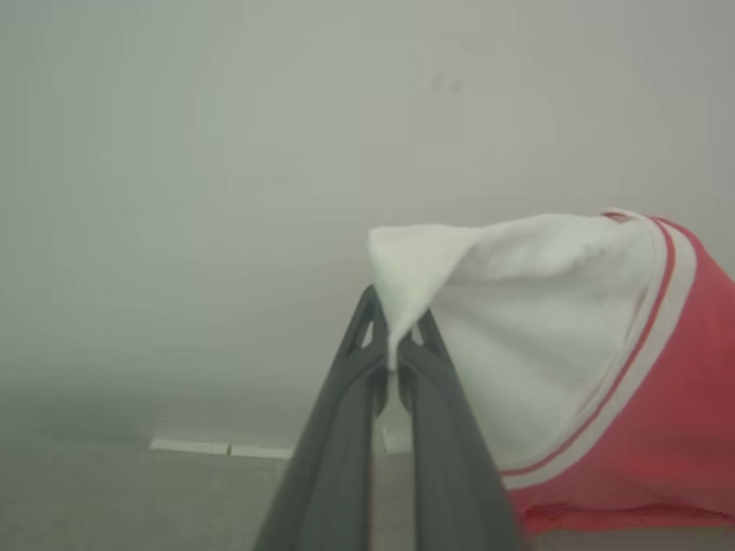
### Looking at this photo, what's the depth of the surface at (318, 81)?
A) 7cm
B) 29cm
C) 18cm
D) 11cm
B

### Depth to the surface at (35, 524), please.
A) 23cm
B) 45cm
A

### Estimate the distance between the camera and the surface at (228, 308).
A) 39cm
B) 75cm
A

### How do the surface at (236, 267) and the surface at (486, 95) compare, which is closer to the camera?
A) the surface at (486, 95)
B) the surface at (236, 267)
A

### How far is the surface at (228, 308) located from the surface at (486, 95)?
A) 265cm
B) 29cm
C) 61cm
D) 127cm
B

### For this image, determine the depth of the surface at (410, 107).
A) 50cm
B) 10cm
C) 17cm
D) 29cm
D

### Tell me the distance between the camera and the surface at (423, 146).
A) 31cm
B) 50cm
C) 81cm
A

